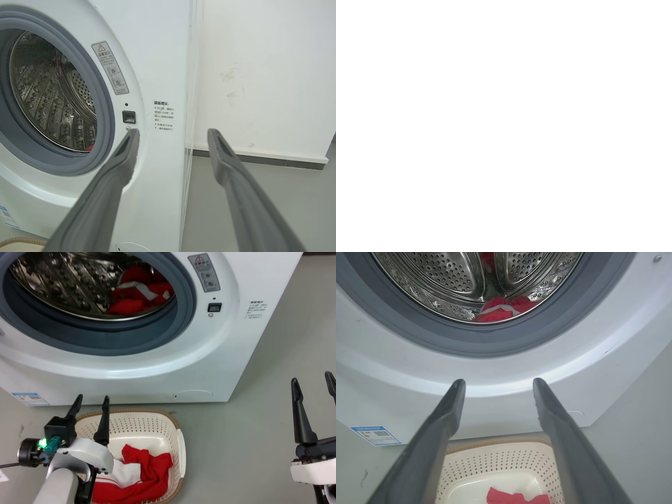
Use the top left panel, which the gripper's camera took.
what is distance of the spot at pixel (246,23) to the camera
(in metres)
~0.70 metres
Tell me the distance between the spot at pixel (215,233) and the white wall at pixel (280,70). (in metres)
~0.72 metres
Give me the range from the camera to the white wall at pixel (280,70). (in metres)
~0.74 metres
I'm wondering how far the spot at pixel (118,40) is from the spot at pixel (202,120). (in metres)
~0.74 metres
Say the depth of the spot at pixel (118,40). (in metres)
~0.23 metres
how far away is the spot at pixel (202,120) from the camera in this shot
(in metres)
~0.92 metres
